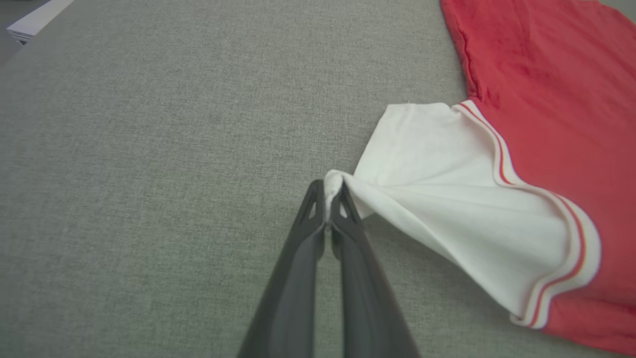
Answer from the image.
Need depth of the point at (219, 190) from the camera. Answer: 13.7 centimetres
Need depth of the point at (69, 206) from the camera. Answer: 12.7 centimetres
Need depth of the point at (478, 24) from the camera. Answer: 21.6 centimetres
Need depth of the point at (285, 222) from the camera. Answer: 13.3 centimetres
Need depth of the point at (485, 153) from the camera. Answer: 14.8 centimetres
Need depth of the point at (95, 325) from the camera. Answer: 11.1 centimetres
